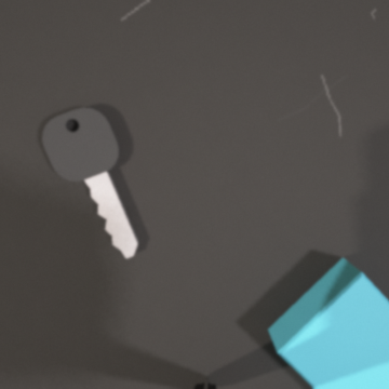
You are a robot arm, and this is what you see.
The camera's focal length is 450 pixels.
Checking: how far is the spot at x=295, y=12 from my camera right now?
14.0 cm
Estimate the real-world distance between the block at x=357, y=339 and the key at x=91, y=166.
9.6 cm
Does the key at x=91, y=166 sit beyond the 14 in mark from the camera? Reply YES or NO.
NO
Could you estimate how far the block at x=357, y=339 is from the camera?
13.4 cm
